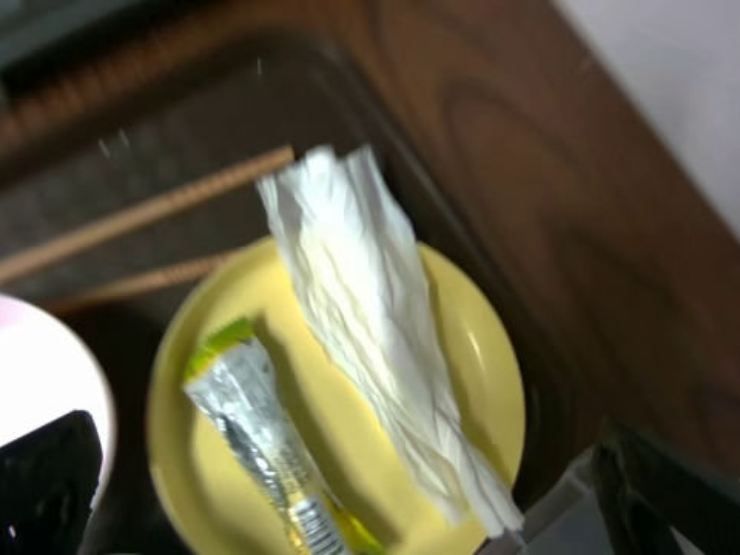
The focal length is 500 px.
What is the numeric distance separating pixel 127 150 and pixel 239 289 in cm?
9.8

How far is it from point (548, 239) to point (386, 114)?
0.122m

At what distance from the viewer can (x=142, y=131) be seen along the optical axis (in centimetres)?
26.3

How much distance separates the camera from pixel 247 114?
27.8 cm

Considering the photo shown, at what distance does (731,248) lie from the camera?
0.334m

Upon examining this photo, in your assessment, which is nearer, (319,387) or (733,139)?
(319,387)

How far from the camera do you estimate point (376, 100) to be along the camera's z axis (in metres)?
0.296

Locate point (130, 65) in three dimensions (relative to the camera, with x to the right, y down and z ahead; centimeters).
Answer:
(-13.2, -11.7, 26.7)

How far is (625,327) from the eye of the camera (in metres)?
0.308

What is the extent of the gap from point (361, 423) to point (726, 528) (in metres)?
0.209

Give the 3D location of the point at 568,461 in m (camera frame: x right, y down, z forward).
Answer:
(0.110, 0.103, 0.286)

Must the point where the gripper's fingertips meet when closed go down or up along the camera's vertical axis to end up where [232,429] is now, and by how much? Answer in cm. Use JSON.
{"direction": "down", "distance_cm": 3.8}

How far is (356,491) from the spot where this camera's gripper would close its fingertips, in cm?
18.0

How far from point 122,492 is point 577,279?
27.5 cm

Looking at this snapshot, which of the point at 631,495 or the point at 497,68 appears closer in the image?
the point at 631,495

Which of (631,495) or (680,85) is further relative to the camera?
(680,85)

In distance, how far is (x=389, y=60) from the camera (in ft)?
1.000

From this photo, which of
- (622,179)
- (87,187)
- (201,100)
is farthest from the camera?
(622,179)

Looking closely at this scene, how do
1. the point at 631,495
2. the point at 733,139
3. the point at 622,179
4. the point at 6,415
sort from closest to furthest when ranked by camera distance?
the point at 631,495
the point at 6,415
the point at 733,139
the point at 622,179

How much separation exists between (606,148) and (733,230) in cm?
9.3

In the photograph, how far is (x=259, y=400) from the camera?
0.235m

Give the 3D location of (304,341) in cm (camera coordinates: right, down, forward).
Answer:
(-3.5, 3.4, 26.3)

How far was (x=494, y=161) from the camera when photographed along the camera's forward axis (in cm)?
30.9

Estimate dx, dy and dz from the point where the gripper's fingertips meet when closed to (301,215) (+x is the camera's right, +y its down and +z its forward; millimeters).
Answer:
(-26, -64, 139)

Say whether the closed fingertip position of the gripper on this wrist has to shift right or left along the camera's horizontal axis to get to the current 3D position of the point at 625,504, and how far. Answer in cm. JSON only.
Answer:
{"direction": "right", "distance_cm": 4.9}

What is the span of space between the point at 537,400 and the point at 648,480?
0.216 meters

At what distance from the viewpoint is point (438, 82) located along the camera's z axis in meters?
0.310
